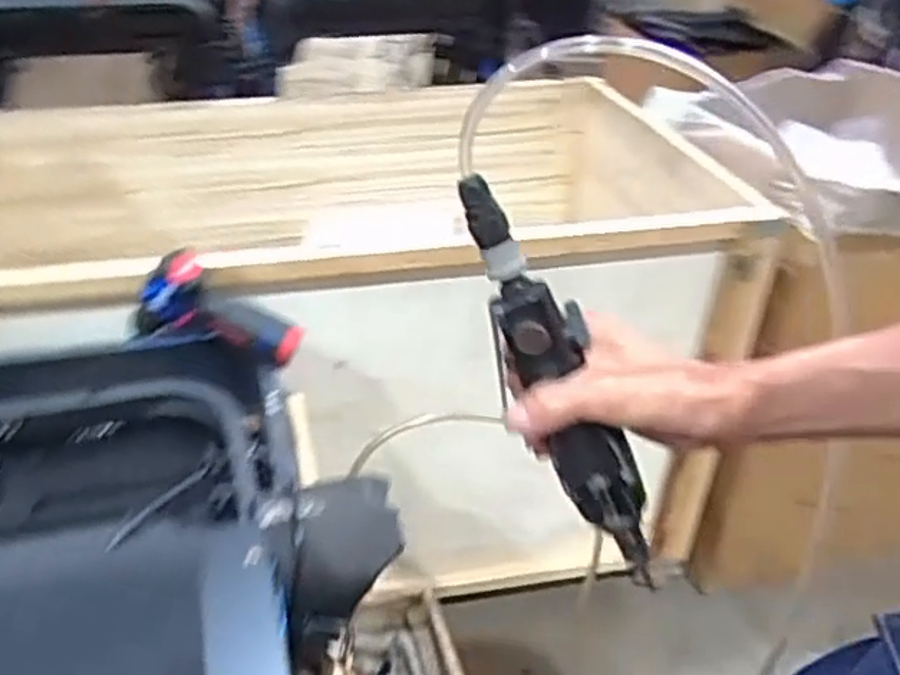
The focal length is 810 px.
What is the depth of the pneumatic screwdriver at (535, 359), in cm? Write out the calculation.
Edge pixels: (488, 186), (624, 558)
Actual span parallel to the image plane ≈ 25.2 cm
Span in pixels = sqrt((624 - 488)^2 + (558 - 186)^2) = 396 px
Distance = focal length * actual span / span in pixels = 810 * 25.2 / 396 = 51.5 cm
